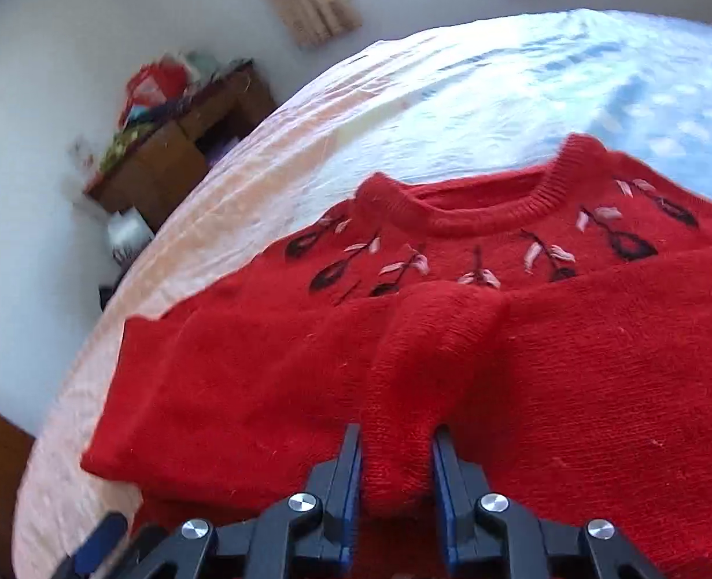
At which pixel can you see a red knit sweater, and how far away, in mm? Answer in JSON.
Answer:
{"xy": [593, 361], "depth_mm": 100}

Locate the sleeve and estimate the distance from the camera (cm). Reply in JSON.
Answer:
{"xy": [424, 361], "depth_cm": 11.2}

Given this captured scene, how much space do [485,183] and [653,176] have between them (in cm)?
10.3

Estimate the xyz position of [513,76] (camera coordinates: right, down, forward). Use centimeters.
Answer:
(16.8, -25.2, 32.4)

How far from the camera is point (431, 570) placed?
8.1 centimetres

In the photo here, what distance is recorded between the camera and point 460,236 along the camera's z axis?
17.4 cm

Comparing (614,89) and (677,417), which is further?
(614,89)

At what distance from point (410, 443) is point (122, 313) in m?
0.337

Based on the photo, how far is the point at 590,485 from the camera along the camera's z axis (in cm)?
7.5

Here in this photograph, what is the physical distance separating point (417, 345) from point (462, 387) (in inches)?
0.83

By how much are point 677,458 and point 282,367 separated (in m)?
0.159

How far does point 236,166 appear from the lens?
0.442 meters

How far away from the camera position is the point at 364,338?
141 millimetres

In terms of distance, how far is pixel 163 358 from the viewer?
213mm

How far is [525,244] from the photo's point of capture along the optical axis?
0.151 m

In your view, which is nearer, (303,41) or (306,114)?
(306,114)

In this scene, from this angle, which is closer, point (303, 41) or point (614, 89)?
point (614, 89)

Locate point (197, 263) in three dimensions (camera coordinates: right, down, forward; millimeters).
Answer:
(-143, -27, 299)

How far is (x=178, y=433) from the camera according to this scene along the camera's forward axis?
0.158 m
